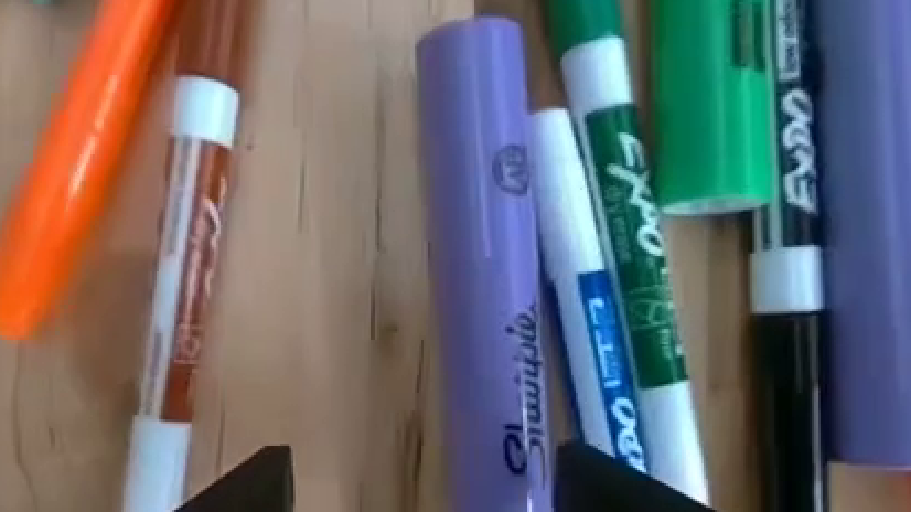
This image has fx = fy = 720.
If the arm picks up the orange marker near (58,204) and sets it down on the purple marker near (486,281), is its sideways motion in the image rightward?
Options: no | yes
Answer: yes
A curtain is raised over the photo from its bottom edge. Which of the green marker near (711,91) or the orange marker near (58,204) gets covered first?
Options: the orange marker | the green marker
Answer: the orange marker
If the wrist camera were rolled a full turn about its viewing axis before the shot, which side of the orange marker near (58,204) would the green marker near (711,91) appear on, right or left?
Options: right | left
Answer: right
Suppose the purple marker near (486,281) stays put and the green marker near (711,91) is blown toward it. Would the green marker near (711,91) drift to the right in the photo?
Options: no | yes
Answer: no
